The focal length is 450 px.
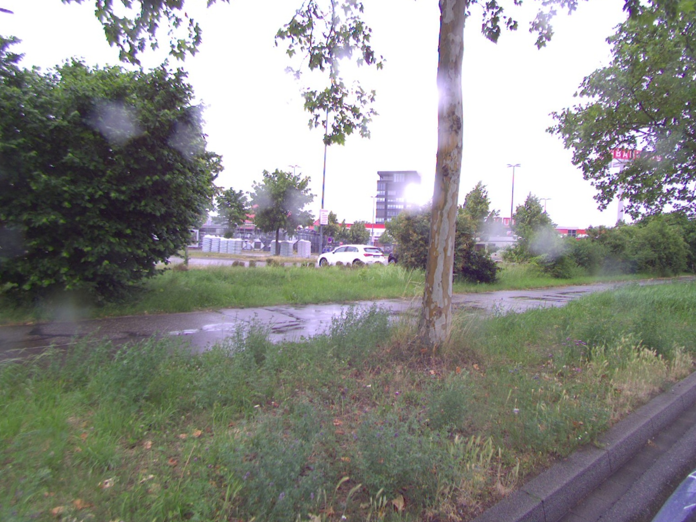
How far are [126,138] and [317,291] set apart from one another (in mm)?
5755

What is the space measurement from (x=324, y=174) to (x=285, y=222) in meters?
5.00

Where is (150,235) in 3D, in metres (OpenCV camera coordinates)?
(-4.53, -0.55, 10.26)

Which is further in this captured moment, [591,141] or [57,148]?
[591,141]

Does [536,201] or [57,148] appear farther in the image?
[536,201]

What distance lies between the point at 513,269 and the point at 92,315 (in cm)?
1793

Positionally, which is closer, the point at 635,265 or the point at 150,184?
the point at 150,184

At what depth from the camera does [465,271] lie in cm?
1846

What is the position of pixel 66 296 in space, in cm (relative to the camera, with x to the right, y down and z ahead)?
(-540, 65, 858)

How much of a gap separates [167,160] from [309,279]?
775 centimetres

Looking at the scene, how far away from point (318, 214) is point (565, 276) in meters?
19.7

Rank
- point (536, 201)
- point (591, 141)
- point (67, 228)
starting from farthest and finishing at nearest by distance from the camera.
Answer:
point (536, 201), point (591, 141), point (67, 228)

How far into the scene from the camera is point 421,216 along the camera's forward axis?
1803 cm

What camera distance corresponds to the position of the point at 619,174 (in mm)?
17264

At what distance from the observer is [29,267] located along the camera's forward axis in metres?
7.85

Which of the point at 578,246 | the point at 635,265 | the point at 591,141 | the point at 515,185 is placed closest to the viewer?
the point at 591,141

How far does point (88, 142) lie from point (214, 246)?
31.6m

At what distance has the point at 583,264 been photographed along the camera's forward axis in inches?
1002

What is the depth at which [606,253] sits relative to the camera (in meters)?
28.1

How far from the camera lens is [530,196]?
3770cm

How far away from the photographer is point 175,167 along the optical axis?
8.56 metres

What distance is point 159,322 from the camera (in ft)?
25.8

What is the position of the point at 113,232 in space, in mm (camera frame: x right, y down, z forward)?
(-4765, -563, 9076)
